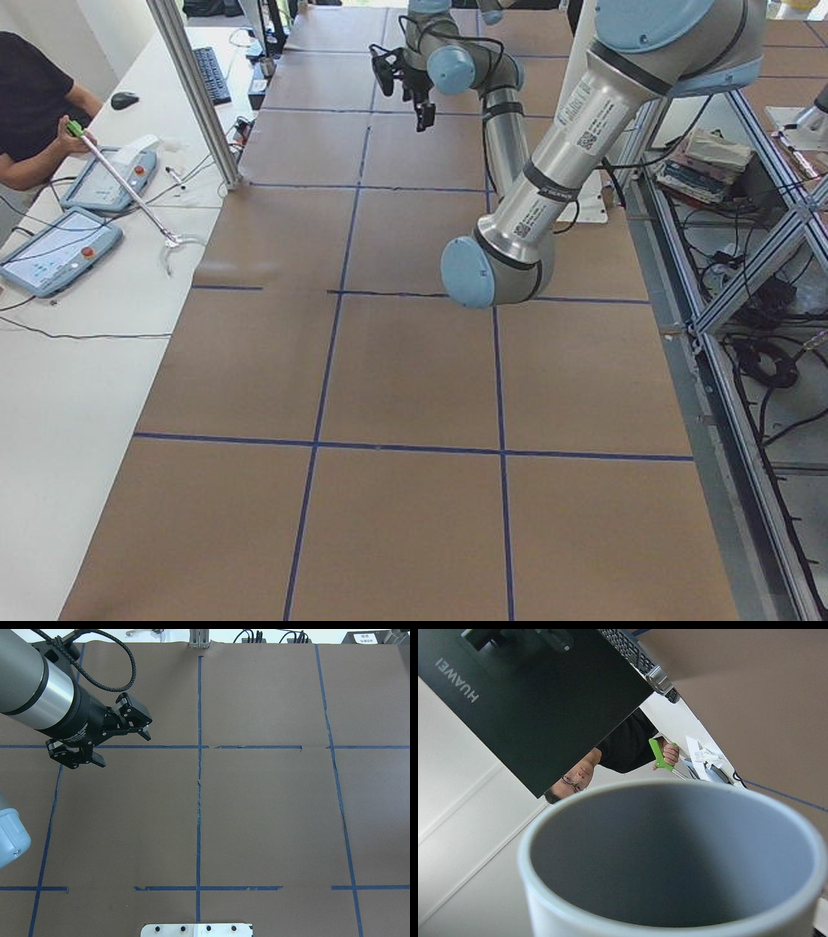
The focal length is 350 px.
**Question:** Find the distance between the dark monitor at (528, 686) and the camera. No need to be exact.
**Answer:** 67cm

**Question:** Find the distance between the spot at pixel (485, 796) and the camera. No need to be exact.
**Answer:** 244cm

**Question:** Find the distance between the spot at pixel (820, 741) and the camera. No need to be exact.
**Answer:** 45cm

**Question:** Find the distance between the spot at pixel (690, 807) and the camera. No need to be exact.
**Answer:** 15cm

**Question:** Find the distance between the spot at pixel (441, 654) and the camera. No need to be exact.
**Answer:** 67cm

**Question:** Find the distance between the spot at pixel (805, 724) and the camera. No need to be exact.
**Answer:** 45cm

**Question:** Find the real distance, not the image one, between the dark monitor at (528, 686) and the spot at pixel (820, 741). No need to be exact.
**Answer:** 51cm

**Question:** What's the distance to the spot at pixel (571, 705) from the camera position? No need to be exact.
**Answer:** 68cm

